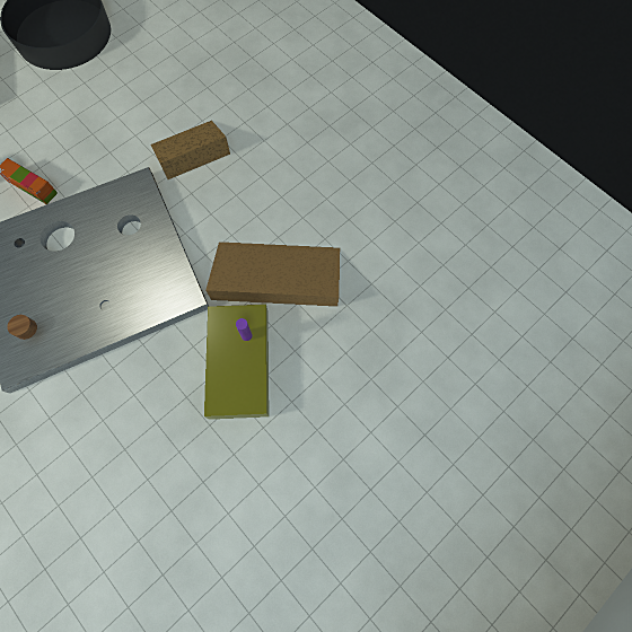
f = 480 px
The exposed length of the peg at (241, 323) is 35 mm.
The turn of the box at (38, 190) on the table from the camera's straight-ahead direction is 60°.
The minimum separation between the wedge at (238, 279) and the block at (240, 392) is 9 mm.
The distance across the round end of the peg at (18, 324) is 21 mm.
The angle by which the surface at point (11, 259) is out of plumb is 90°.
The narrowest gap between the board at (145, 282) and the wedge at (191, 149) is 12 mm.
